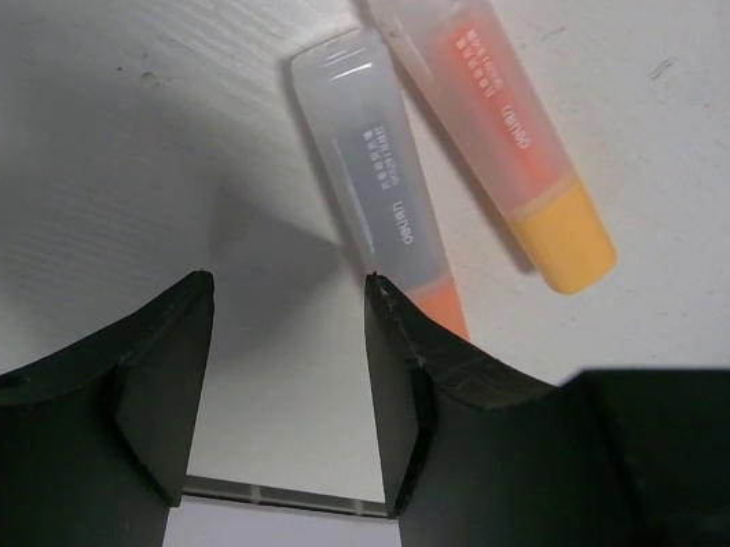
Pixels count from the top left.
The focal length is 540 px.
[request] how far sideways is the orange-capped highlighter seen at x=428, y=0 from the tool tip
(in millimeters) Return JSON. Count left as positive.
[reply] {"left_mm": -32}
[request] i need the depth for the orange-capped highlighter seen at x=428, y=0
(in millimeters) Return JSON.
[reply] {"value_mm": 119}
